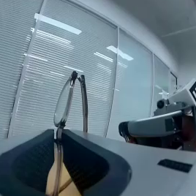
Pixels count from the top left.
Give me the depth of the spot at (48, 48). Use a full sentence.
From where the picture was taken, the spot at (48, 48) is about 87.8 cm away.
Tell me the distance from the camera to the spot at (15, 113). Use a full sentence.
The camera's distance to the spot at (15, 113) comes out to 74.7 cm.
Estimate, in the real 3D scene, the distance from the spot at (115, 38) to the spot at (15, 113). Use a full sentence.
The real-world distance between the spot at (115, 38) and the spot at (15, 113) is approximately 153.4 cm.
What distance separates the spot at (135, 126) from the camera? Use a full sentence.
The spot at (135, 126) lies at roughly 17.3 cm from the camera.
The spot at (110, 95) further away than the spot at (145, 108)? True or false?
false
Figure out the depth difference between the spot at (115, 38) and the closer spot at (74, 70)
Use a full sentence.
The offset in depth of the spot at (115, 38) relative to the spot at (74, 70) is 39.4 cm.
